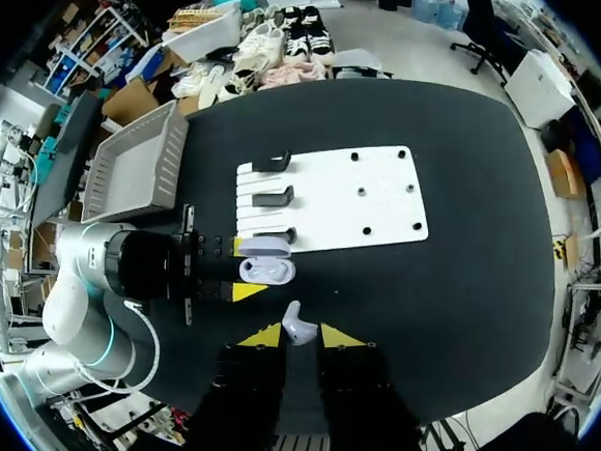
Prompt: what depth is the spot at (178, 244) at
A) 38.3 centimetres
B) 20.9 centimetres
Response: B

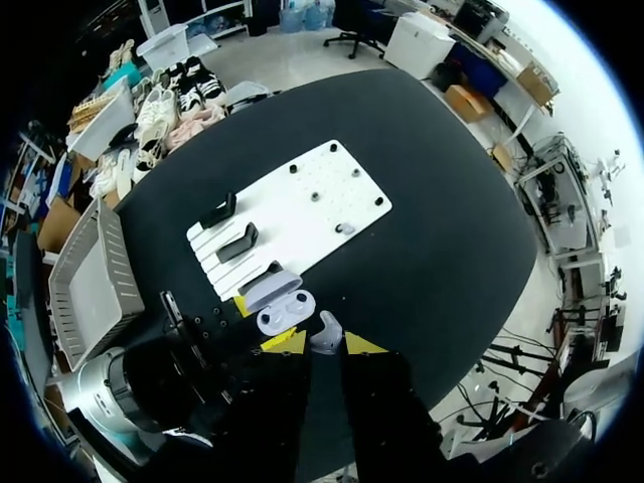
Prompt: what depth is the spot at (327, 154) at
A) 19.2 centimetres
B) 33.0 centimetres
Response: B

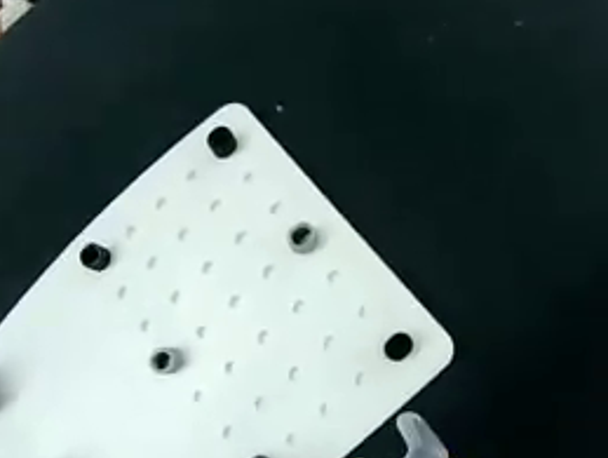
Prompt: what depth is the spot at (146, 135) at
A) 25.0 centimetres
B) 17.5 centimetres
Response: A

